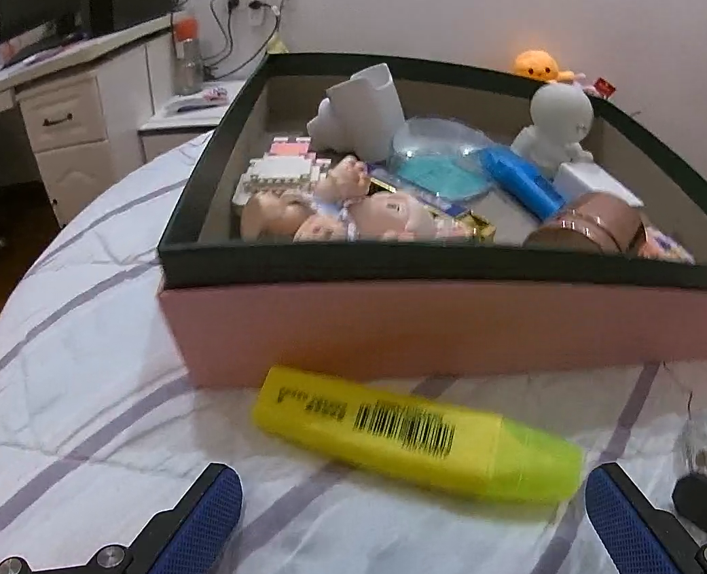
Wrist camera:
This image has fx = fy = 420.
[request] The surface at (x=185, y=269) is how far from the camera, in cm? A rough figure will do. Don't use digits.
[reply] Ten centimetres.
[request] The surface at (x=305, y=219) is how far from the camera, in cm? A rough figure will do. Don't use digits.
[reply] Twelve centimetres.
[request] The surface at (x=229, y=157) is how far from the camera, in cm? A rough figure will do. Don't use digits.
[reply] Eighteen centimetres.
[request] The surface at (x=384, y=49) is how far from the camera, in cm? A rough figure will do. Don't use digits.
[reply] One hundred eighteen centimetres.
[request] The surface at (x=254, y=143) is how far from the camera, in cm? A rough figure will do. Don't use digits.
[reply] Twenty-three centimetres.
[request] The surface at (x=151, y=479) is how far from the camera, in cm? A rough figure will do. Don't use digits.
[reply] Eleven centimetres.
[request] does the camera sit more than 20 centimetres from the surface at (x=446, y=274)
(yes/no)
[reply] No.
